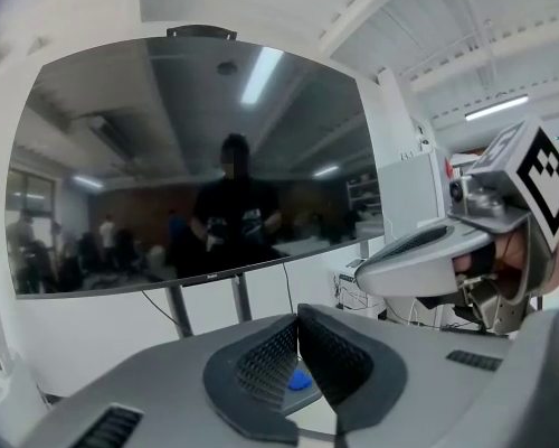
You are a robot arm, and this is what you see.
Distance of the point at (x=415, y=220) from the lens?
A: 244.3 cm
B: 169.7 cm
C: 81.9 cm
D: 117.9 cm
D
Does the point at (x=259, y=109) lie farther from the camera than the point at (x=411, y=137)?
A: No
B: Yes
A
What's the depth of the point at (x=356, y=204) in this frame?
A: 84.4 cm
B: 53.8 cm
B
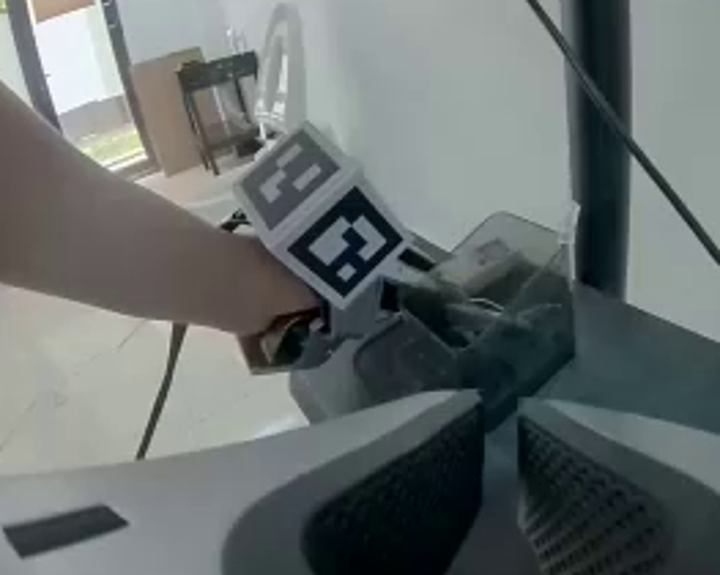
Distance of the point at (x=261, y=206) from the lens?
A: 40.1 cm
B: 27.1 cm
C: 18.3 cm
B
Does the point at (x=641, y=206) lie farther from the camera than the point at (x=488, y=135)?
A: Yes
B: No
B
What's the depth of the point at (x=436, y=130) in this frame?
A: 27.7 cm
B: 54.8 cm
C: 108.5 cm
C
